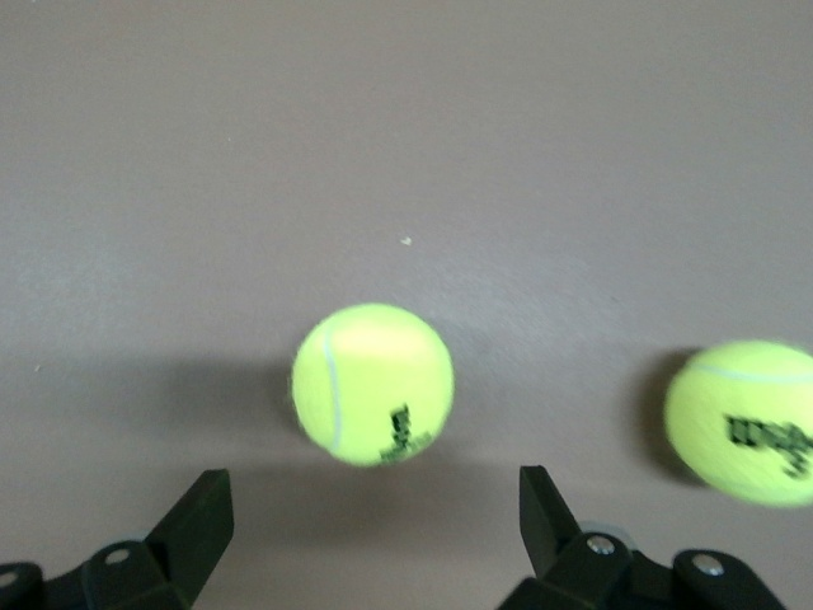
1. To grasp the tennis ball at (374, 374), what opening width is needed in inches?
2.5
